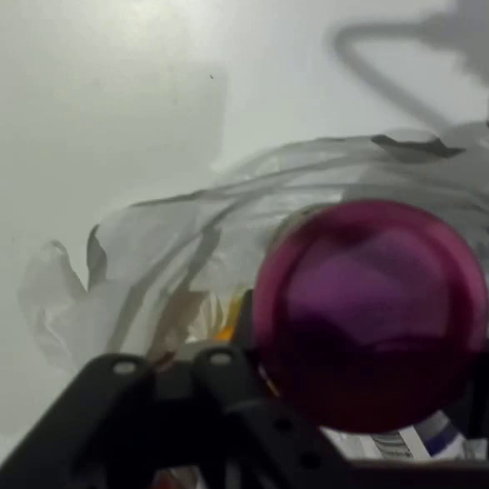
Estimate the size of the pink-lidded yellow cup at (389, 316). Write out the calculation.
Physical size ~ 5.1 cm
Edges: (252, 316), (487, 316)
Apparent size = 487 - 252 = 235 px
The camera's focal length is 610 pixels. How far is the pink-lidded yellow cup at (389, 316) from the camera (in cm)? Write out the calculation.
Depth = focal length * physical size / apparent size = 610 * 5.1 / 235 = 13.2 cm
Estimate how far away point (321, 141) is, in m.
0.30
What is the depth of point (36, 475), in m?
0.09
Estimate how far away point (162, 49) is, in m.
0.30
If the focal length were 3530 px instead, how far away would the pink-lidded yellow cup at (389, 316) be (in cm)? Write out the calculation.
Depth = focal length * physical size / apparent size = 3530 * 5.1 / 235 = 76.6 cm
